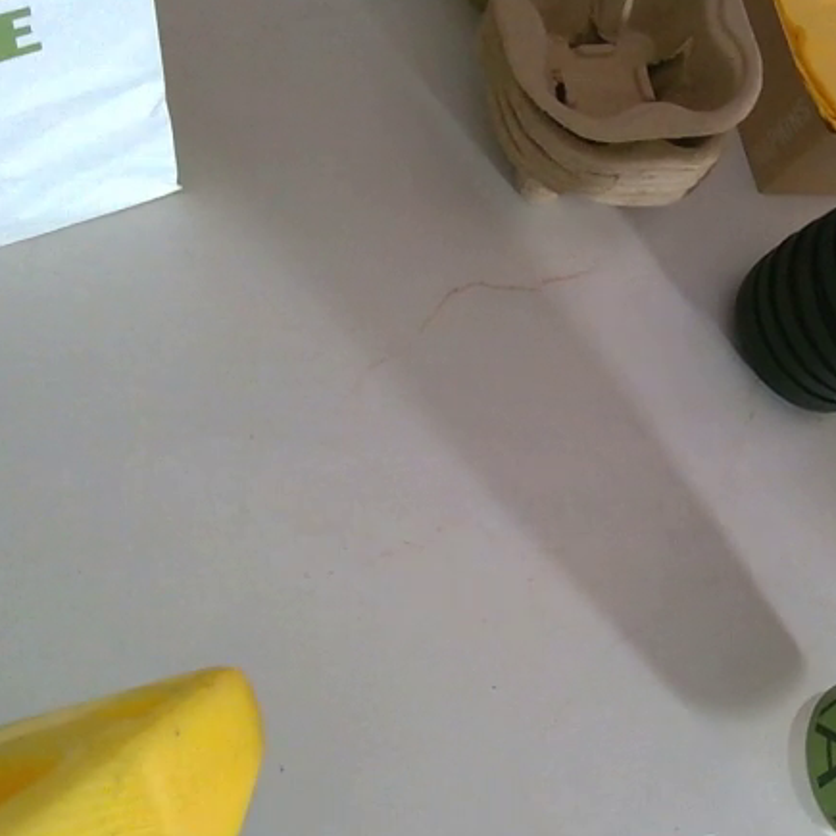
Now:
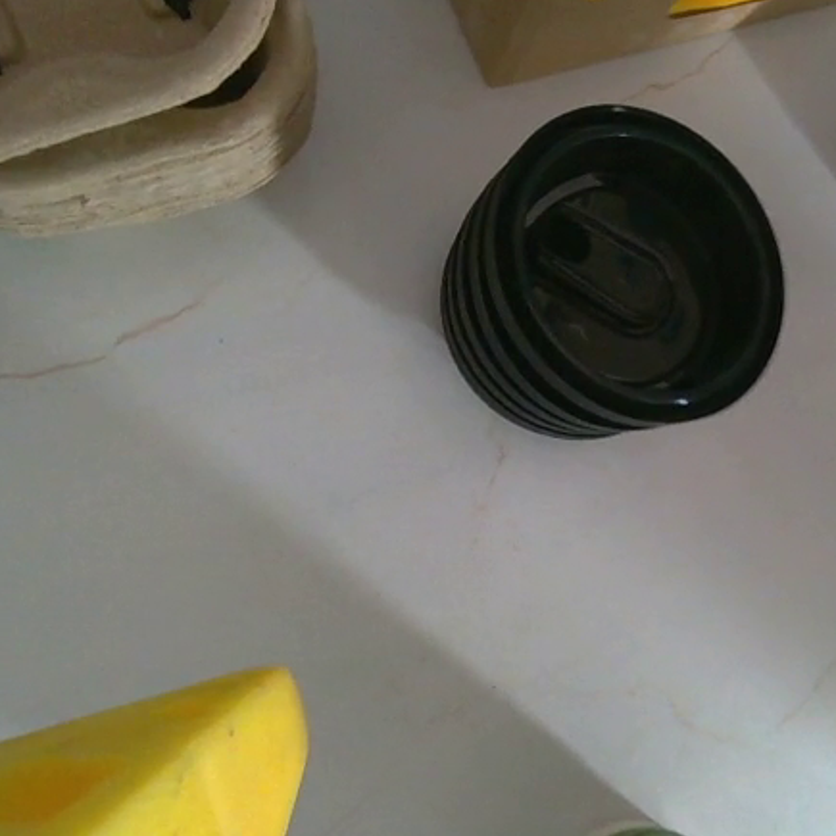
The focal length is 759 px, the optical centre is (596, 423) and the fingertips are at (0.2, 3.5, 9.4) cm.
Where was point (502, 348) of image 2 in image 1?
[818, 315]
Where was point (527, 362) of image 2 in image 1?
out of view
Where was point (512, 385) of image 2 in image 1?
[809, 344]
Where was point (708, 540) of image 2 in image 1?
out of view
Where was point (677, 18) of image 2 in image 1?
out of view
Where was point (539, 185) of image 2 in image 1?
out of view
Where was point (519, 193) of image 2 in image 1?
out of view
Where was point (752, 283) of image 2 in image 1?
out of view
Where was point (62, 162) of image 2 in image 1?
[630, 152]
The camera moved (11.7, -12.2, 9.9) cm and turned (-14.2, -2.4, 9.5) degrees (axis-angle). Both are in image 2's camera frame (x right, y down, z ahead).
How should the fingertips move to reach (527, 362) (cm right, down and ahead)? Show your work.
Same point in image 1: out of view, so can't triangulate
Estimated depth ≈ 21.1 cm
Right of the camera = (x - centre x) * depth / focal length = (527 - 596) * 21.1 / 759 = -1.9 cm
Down from the camera = (y - centre y) * depth / focal length = (362 - 423) * 21.1 / 759 = -1.7 cm
Offset = (right, down, depth) - fingertips = (-1.9, -1.7, 21.1) - (0.2, 3.5, 9.4) = (-2.1, -5.2, 11.7) cm
Between the fingers? no
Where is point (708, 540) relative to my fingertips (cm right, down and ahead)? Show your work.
Same point in image 1: out of view, so can't triangulate
Estimated depth ≈ 28.8 cm
Right of the camera = (x - centre x) * depth / focal length = (708 - 596) * 28.8 / 759 = 4.2 cm
Down from the camera = (y - centre y) * depth / focal length = (540 - 423) * 28.8 / 759 = 4.4 cm
Offset = (right, down, depth) - fingertips = (4.2, 4.4, 28.8) - (0.2, 3.5, 9.4) = (4.0, 0.9, 19.4) cm
Between the fingers? no
